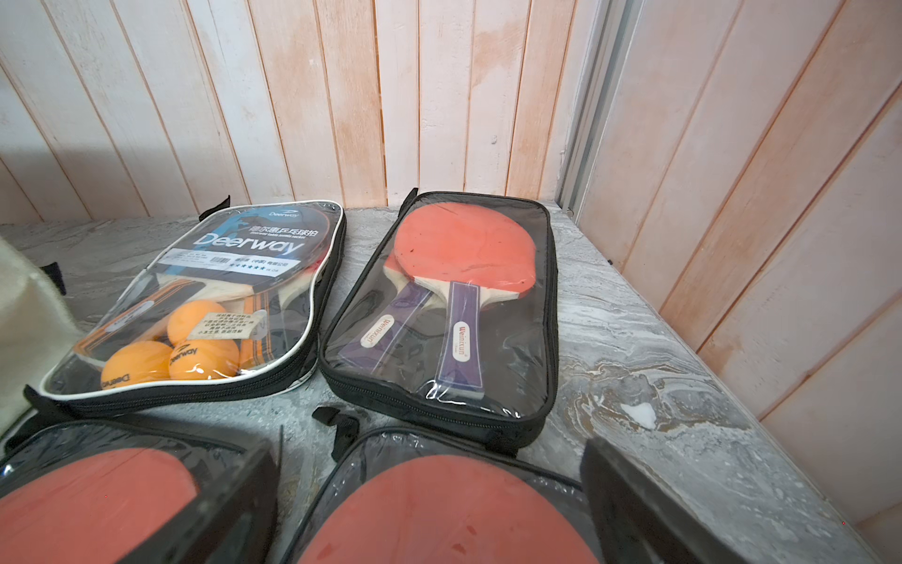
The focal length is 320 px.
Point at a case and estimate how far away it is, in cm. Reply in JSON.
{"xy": [455, 369], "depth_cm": 21.4}
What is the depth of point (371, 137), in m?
0.442
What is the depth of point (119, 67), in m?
0.372
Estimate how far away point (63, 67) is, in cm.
36.7
